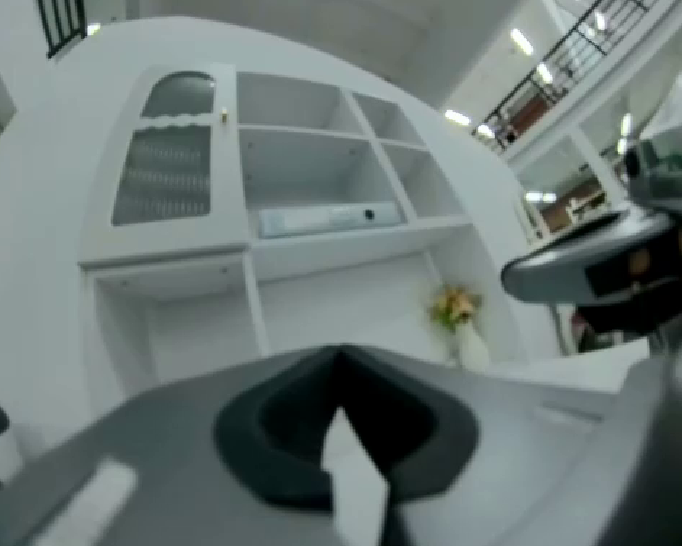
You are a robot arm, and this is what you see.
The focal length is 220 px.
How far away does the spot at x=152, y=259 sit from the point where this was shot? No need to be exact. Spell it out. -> Two hundred seventy-nine millimetres.
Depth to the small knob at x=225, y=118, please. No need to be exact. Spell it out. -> Three hundred seventy-eight millimetres.
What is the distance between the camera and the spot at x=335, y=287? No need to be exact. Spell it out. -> Six hundred forty-six millimetres.
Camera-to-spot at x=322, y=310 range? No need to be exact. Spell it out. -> Six hundred nine millimetres.
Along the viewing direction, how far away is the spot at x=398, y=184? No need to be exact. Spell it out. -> Five hundred fifty-nine millimetres.
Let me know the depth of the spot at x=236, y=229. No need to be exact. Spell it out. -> Three hundred thirty-two millimetres.
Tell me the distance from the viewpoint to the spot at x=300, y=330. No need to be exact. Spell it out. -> Five hundred sixty-seven millimetres.
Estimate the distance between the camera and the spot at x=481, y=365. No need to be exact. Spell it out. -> Six hundred fifty-three millimetres.
